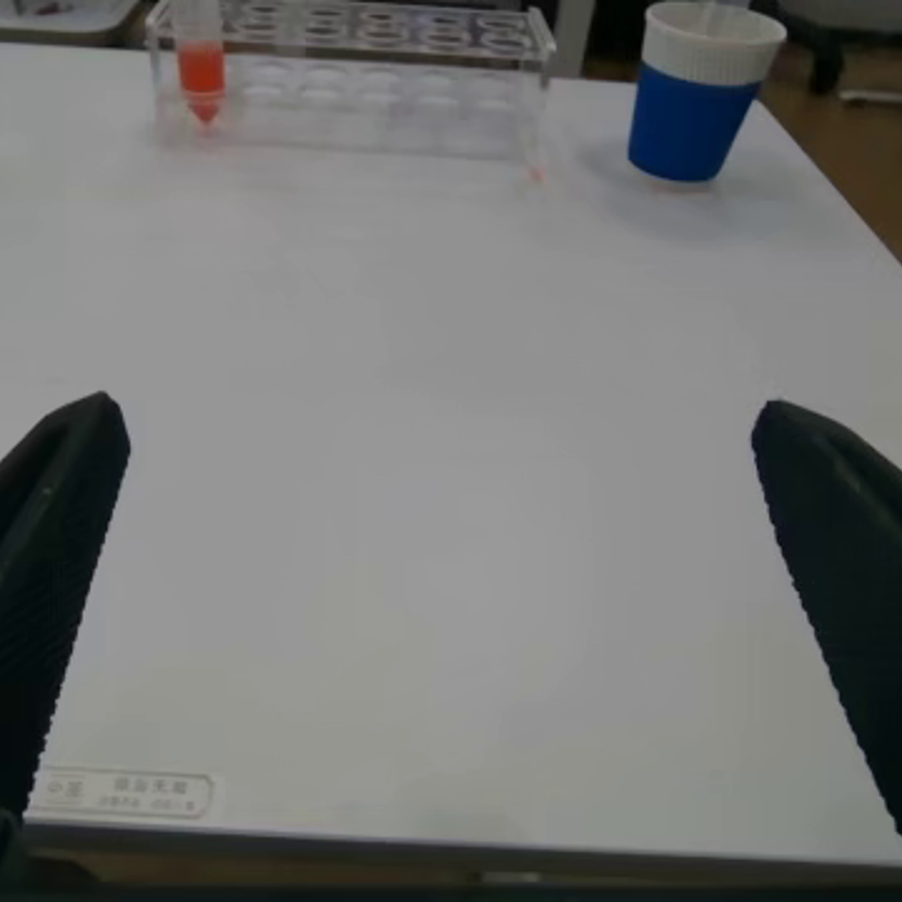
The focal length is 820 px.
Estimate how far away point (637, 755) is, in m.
0.236
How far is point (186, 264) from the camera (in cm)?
41.2
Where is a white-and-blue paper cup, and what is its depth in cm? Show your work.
Position in the image: (712, 46)
Edge pixels: (640, 85), (751, 100)
Apparent span = √((751 - 640)² + (100 - 85)²) = 112 px
True span ≈ 6.3 cm
Depth = focal length · true span / apparent span = 820 · 6.3 / 112 = 46.1 cm
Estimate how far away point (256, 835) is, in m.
0.213
